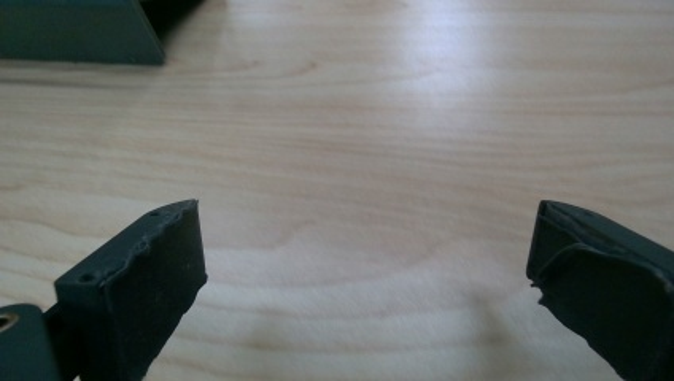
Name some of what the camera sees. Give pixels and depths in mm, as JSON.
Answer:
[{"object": "dark basket", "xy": [78, 30], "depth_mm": 190}]

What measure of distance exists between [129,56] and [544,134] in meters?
0.222

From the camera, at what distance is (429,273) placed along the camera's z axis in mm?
119

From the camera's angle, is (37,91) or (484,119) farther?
(37,91)

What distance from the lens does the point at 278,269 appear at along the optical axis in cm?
12.5

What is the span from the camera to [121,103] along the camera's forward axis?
0.184 meters

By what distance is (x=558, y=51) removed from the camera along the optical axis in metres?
0.178

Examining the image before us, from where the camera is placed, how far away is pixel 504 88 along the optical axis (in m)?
0.166

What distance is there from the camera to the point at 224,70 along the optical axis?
19.3cm

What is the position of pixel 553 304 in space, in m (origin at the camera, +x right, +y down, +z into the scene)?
(0.050, 0.026, 0.079)

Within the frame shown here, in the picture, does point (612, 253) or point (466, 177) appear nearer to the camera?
point (612, 253)

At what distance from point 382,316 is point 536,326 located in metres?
0.048

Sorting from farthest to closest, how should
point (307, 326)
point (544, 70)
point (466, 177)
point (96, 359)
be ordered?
point (544, 70) > point (466, 177) > point (307, 326) > point (96, 359)

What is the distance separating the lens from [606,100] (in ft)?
0.513

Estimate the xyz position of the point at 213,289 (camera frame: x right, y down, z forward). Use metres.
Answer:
(-0.044, 0.035, 0.123)

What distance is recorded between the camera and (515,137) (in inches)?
5.87

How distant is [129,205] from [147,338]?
9.9 centimetres

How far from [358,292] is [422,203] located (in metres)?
0.043
